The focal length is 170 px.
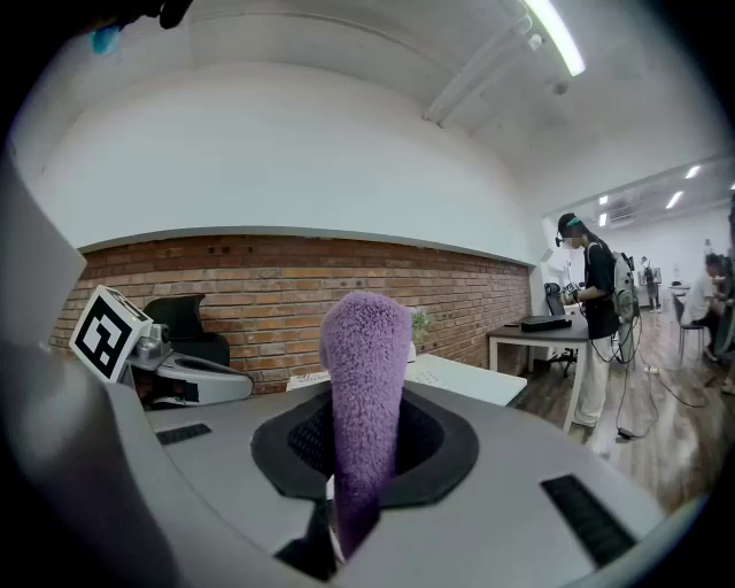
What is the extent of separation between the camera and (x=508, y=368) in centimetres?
149.2

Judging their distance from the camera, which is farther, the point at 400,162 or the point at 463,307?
the point at 463,307

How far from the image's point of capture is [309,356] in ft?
2.526

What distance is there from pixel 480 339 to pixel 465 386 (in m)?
0.952

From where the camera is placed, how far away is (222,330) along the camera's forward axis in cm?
62.5

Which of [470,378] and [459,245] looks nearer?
[470,378]

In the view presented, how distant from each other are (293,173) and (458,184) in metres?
1.254

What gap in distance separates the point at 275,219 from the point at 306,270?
274 millimetres

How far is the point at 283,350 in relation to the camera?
0.725 m

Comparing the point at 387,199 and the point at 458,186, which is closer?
the point at 387,199

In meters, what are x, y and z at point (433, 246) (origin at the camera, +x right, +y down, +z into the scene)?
(0.412, -0.298, 1.060)

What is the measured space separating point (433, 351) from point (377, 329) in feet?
3.752

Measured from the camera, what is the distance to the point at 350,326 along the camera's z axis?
7.4 cm

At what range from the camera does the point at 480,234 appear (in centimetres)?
123.0

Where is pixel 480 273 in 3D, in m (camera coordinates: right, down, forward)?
(0.989, -0.166, 1.388)

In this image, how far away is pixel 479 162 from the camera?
57.97 inches

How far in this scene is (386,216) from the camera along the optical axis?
861 mm
